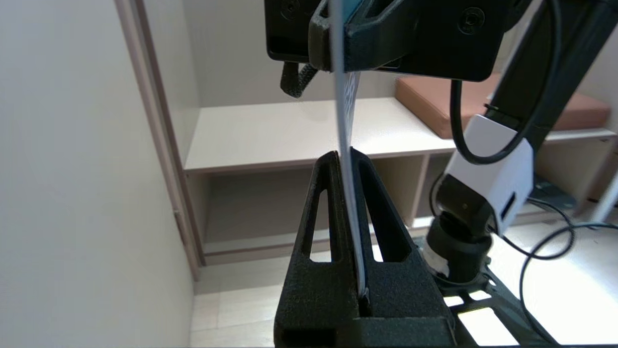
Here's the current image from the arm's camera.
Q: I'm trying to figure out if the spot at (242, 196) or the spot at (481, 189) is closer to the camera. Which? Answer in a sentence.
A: The spot at (481, 189) is nearer the lens.
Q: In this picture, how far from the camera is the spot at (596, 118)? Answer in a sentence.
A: It's roughly 1.26 meters from the lens.
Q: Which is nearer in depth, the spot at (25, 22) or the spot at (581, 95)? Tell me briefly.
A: the spot at (25, 22)
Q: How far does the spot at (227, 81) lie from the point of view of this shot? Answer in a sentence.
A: Its depth is about 1.31 meters.
